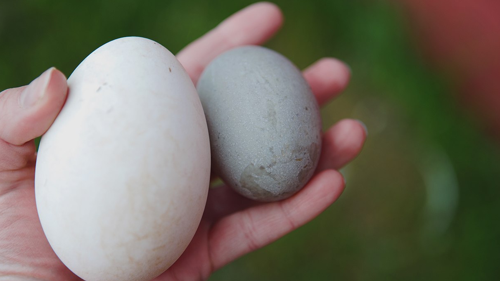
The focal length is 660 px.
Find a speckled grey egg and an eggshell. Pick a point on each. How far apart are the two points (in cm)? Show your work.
Speckled grey egg: pixel (260, 123), depth ≈ 24.1 cm
Eggshell: pixel (124, 165), depth ≈ 21.6 cm
Difference across the image ≈ 4.8 cm
Depth difference = 24.1 - 21.6 = 2.5 cm
Total distance = √(difference across the image² + depth difference²) = √(4.8² + 2.5²) = 5.4 cm
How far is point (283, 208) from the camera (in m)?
0.268
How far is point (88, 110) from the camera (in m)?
0.218
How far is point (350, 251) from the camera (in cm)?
35.7
